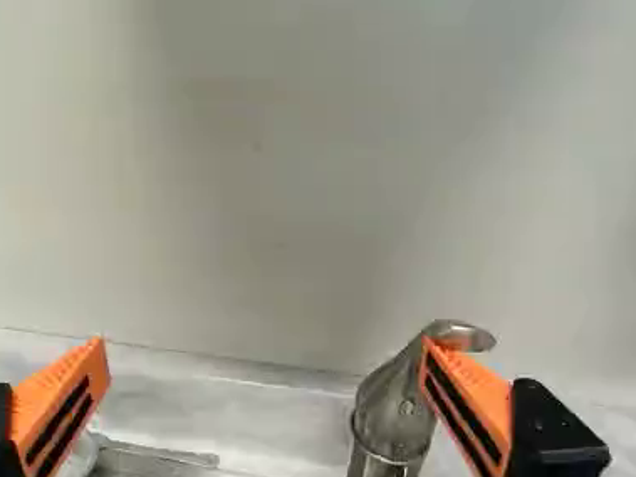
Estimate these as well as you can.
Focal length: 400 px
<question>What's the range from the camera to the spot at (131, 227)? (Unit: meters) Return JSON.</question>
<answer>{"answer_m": 0.316}</answer>
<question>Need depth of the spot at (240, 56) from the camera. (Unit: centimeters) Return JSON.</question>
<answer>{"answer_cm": 25.8}</answer>
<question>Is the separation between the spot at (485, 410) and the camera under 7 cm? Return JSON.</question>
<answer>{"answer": false}</answer>
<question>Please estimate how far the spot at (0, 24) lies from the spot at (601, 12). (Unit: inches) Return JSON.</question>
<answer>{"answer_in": 14.6}</answer>
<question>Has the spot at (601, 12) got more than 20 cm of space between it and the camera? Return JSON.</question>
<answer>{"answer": true}</answer>
